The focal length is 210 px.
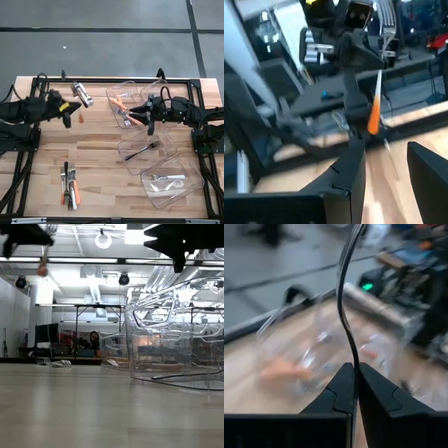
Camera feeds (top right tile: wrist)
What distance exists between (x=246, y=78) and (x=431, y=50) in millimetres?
2708

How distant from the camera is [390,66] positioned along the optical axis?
0.398 meters

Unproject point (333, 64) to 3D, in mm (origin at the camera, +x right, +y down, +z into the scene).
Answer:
(-2, -76, 342)

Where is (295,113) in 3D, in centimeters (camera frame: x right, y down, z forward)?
(-19.5, 0.8, 108.5)

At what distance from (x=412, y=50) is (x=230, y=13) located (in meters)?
3.050

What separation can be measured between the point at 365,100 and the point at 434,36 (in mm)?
2294

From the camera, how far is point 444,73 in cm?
250.1

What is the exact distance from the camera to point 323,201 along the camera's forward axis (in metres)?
0.035

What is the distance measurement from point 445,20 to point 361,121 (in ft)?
8.928

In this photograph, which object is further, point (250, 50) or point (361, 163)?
point (250, 50)

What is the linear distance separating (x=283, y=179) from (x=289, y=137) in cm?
12.9

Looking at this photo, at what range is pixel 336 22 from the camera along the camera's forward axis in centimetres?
35.7

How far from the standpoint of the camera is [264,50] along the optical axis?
3603 millimetres

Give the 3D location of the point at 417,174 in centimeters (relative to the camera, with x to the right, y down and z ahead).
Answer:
(3.5, 2.7, 8.4)

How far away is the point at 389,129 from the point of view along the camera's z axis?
680 millimetres

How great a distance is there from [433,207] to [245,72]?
3604 millimetres

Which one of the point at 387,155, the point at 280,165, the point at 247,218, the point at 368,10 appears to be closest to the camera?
the point at 247,218

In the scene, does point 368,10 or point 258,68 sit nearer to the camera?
point 368,10

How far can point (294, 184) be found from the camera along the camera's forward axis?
0.614m

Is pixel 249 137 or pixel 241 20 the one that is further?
pixel 241 20

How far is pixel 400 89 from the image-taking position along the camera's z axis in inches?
142.13

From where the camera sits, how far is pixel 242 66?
3.340 meters

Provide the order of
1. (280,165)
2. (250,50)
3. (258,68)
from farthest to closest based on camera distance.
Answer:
(250,50), (258,68), (280,165)
